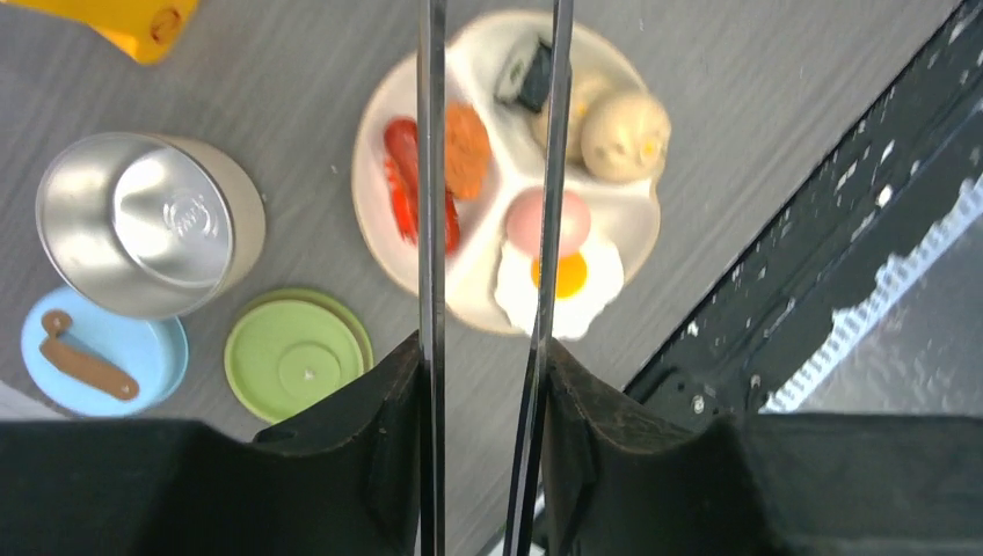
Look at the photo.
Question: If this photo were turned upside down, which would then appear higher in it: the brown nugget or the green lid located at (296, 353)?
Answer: the green lid

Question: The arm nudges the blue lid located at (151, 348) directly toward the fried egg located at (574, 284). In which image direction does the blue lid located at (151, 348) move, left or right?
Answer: right

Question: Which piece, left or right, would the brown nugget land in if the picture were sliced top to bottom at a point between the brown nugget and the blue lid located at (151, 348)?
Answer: right

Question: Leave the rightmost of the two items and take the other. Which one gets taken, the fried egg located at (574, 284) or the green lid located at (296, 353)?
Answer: the green lid

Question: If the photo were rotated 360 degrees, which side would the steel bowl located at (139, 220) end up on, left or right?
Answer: left

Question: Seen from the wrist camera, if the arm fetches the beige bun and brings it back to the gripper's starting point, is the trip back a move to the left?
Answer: yes

